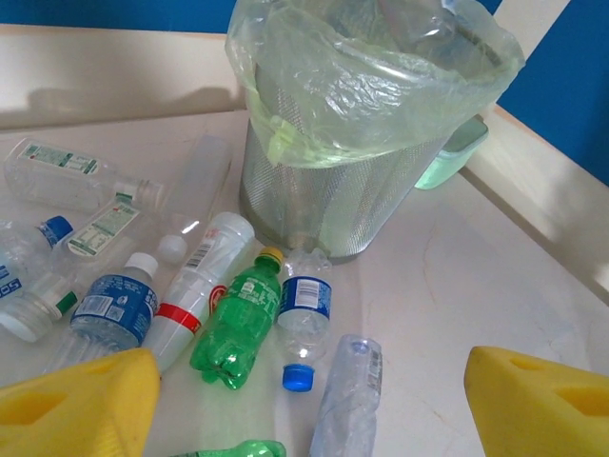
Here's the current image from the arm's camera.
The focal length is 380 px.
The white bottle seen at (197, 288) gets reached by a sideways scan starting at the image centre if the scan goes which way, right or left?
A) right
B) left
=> B)
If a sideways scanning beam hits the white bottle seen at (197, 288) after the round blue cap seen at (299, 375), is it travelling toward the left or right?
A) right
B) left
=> B)
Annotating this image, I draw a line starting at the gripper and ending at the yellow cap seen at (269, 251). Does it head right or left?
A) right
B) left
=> B)
